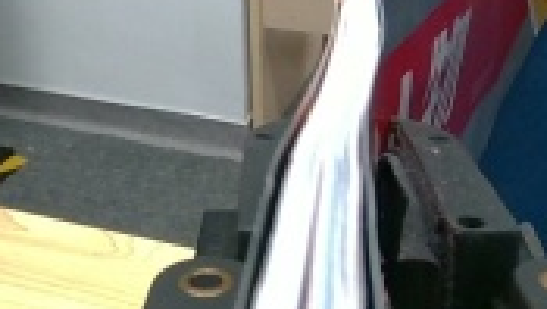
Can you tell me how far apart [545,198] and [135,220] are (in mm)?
1294

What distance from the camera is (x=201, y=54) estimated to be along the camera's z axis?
1594mm

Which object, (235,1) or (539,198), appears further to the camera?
(235,1)

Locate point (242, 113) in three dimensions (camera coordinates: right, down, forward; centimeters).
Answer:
(-7.5, -9.9, 164.8)

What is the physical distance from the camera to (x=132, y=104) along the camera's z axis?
68.40 inches

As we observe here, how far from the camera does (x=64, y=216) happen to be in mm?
1491

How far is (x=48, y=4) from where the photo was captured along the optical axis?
165.4 cm

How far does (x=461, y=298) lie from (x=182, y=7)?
1.528 m

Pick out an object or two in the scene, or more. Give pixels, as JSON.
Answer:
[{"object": "thin glossy magazine", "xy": [439, 39]}]

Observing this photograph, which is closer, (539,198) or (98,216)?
(539,198)

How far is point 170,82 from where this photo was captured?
166.8cm

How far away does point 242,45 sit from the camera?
155.0 cm

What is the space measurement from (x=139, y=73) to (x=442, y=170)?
5.399 feet

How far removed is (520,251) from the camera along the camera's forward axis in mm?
76

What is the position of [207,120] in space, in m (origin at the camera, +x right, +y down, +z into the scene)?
(-0.161, -0.086, 1.684)

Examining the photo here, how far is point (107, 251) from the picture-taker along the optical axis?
466 mm

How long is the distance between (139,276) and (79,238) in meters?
0.061
